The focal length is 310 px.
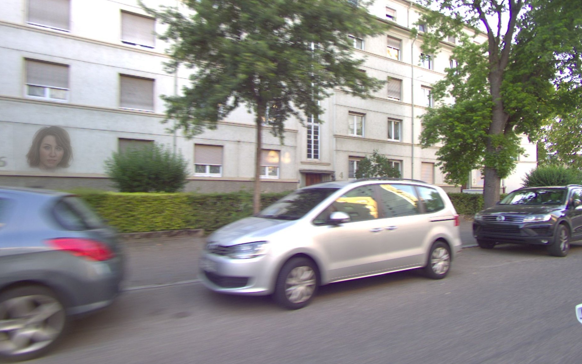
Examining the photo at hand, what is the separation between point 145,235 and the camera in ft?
28.6

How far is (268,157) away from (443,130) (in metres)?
9.57

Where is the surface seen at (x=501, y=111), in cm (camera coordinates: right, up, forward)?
(999, 321, 1488)

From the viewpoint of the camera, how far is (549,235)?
732 centimetres

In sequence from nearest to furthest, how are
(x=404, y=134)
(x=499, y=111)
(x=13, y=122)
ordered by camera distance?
1. (x=13, y=122)
2. (x=499, y=111)
3. (x=404, y=134)

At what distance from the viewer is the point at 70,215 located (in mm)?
3982

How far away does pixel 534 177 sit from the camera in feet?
93.4

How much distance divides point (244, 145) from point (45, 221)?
49.8ft

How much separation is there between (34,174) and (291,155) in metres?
12.6

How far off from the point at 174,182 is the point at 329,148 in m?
11.7

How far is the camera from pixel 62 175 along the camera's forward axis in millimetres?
13699

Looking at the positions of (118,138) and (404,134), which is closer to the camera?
(118,138)

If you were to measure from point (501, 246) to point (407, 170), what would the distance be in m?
15.9

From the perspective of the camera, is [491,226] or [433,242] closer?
[433,242]

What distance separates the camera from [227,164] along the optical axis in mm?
17442

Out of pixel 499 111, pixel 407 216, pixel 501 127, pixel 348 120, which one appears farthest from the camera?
pixel 348 120

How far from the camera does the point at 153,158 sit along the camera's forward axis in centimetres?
1197

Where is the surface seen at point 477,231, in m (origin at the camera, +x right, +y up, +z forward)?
(4.94, -1.26, 8.30)

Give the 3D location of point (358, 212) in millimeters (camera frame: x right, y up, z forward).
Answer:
(1114, -485, 5148)

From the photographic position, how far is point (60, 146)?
13910mm

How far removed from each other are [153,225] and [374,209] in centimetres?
669

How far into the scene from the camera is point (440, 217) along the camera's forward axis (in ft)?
18.7

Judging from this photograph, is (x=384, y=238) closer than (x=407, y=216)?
Yes
